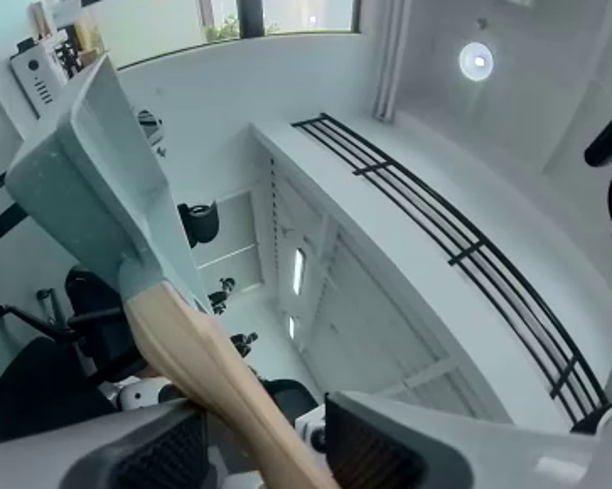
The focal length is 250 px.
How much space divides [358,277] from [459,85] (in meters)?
3.35

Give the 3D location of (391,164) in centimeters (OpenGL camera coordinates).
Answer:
(116.6, 107.2, -337.3)

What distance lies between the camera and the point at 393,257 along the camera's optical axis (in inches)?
89.31

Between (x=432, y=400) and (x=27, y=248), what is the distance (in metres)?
3.71

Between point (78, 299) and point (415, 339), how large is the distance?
111.87 inches

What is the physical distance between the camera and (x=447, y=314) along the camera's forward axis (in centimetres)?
194.5

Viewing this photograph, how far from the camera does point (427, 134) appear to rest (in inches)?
156.41

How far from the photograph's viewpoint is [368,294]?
10.100 ft

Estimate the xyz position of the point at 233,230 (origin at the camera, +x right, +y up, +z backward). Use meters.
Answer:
(-1.440, 0.301, -4.948)

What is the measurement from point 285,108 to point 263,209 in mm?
1947

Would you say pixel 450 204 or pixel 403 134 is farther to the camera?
pixel 403 134

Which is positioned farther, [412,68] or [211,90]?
[412,68]

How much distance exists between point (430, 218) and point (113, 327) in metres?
2.97

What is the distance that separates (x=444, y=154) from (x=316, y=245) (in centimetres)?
249.8

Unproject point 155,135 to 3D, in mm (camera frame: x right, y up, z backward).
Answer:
(-1592, 1234, -2378)

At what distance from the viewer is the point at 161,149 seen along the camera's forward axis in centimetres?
280.7

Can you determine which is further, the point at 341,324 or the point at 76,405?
the point at 341,324

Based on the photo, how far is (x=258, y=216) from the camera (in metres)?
5.02

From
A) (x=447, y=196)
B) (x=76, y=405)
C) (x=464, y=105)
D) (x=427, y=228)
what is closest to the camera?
(x=76, y=405)

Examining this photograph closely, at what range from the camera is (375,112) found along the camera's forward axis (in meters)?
4.63

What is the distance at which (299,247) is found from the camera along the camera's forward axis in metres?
4.13

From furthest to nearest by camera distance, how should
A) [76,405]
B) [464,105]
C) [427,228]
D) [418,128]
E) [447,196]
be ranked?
[418,128] > [464,105] > [447,196] > [427,228] > [76,405]

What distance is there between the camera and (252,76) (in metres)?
3.19
